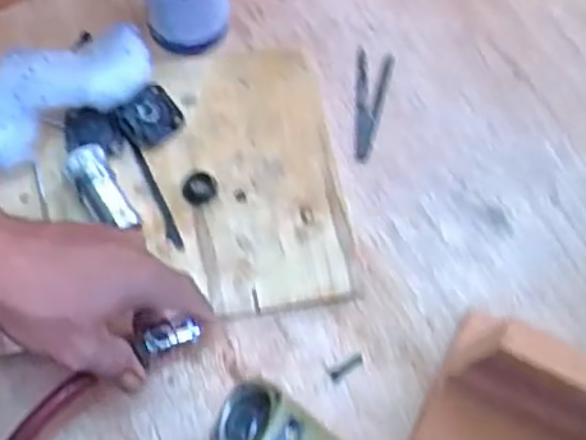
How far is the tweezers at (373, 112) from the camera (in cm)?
57.2
